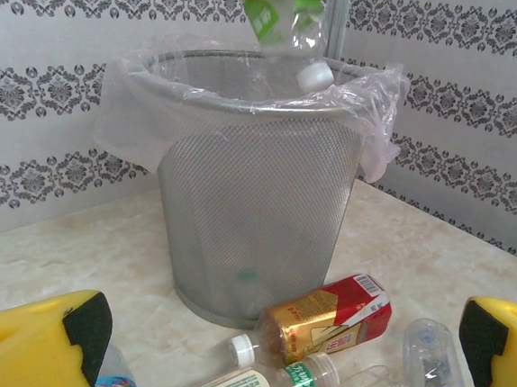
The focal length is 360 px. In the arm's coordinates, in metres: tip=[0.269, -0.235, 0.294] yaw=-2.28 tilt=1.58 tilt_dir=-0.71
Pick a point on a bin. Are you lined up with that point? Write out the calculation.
Bin: at (253, 216)
Where the gripper would land if it went straight down: below the picture
Gap right in the picture ≈ -0.017 m
Gap up in the picture ≈ 0.216 m
Picture right, in the arm's axes = (cos(yaw), sin(yaw)) = (cos(-2.28), sin(-2.28)) = (-0.651, -0.759)
Picture up, in the arm's axes = (-sin(yaw), cos(yaw)) = (0.759, -0.651)
Move = gap right × picture right + gap up × picture up = -0.017 × (-0.651, -0.759) + 0.216 × (0.759, -0.651) = (0.175, -0.128) m
Goal = tip + move = (0.269, -0.235) + (0.175, -0.128) = (0.444, -0.363) m
Distance to move = √(0.175² + (-0.128)²) = 0.217 m
Lined up (within 0.02 m)? 0.217 ≥ 0.02, so no
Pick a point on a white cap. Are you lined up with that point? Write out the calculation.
White cap: at (315, 75)
Where the gripper would land if it went straight down: below the picture
Gap right in the picture ≈ 0.025 m
Gap up in the picture ≈ 0.265 m
Picture right, in the arm's axes = (cos(yaw), sin(yaw)) = (cos(-2.28), sin(-2.28)) = (-0.651, -0.759)
Picture up, in the arm's axes = (-sin(yaw), cos(yaw)) = (0.759, -0.651)
Move = gap right × picture right + gap up × picture up = 0.025 × (-0.651, -0.759) + 0.265 × (0.759, -0.651) = (0.185, -0.191) m
Goal = tip + move = (0.269, -0.235) + (0.185, -0.191) = (0.454, -0.426) m
Distance to move = √(0.185² + (-0.191)²) = 0.266 m
Lined up (within 0.02 m)? 0.266 ≥ 0.02, so no
